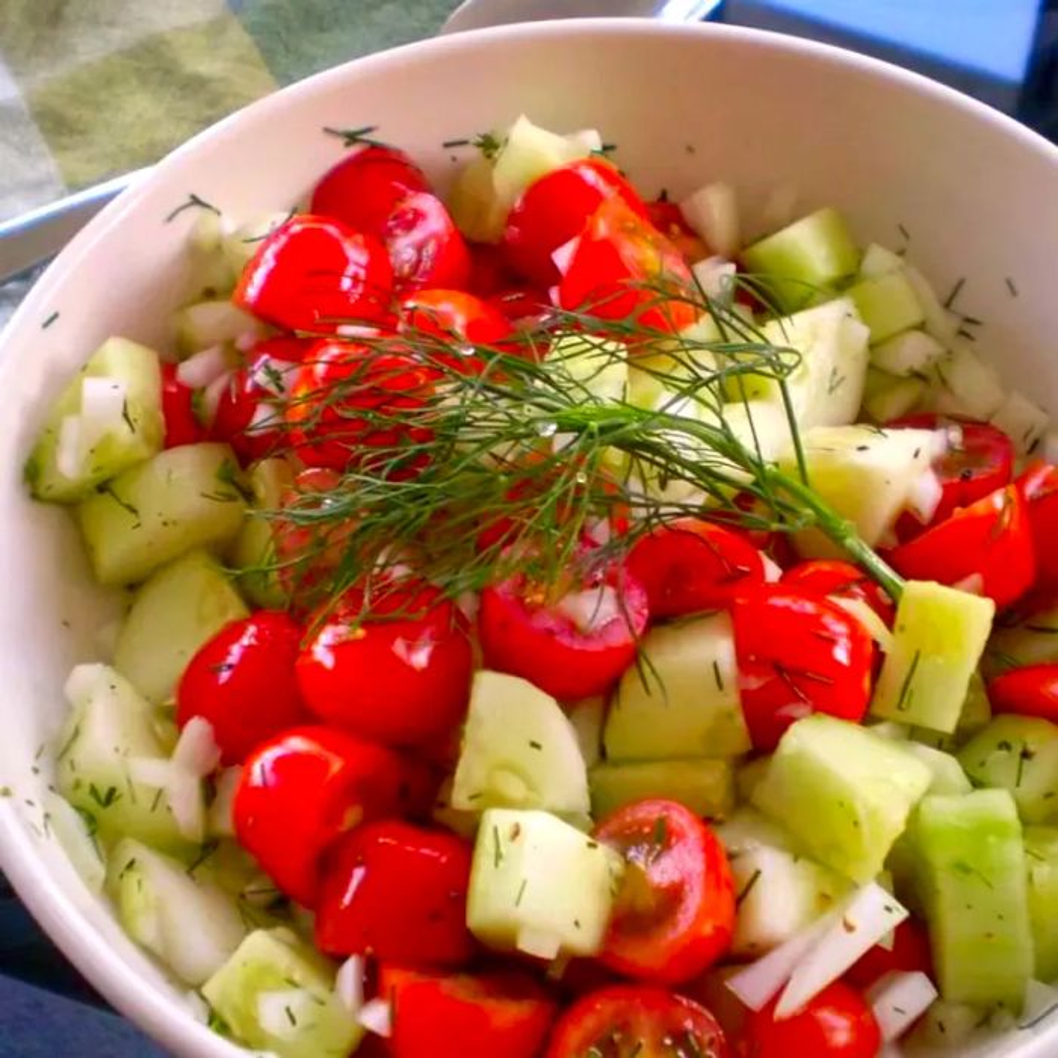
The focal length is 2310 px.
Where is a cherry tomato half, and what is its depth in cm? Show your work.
Pixel: (667, 894)
Edges: (659, 798), (673, 983)
Span in pixels = √((673 - 659)² + (983 - 798)²) = 186 px
True span ≈ 2.5 cm
Depth = focal length · true span / span in pixels = 2310 · 2.5 / 186 = 31.0 cm
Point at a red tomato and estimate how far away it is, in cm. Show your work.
Pixel: (313, 800)
Edges: (245, 848), (390, 750)
Span in pixels = √((390 - 245)² + (848 - 750)²) = 175 px
True span ≈ 2.4 cm
Depth = focal length · true span / span in pixels = 2310 · 2.4 / 175 = 31.7 cm
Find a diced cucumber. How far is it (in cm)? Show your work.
Pixel: (975, 897)
Edges: (963, 795), (990, 1002)
Span in pixels = √((990 - 963)² + (1002 - 795)²) = 209 px
True span ≈ 2.8 cm
Depth = focal length · true span / span in pixels = 2310 · 2.8 / 209 = 30.9 cm
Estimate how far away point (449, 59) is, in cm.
38.1
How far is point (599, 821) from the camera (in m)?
0.323
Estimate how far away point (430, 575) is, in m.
0.331
